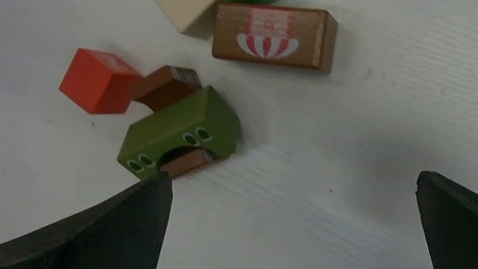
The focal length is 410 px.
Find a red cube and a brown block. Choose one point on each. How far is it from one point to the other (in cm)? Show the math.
Red cube: at (98, 79), depth ~ 23.3 cm
Brown block: at (255, 33), depth ~ 20.6 cm
Gap across the image ~ 9.5 cm
Depth gap = 23.3 - 20.6 = 2.7 cm
Total distance = sqrt(gap across the image**2 + depth gap**2) = sqrt(9.5**2 + 2.7**2) = 9.9 cm
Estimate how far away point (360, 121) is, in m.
0.223
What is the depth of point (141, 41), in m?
0.256
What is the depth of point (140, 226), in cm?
12.0
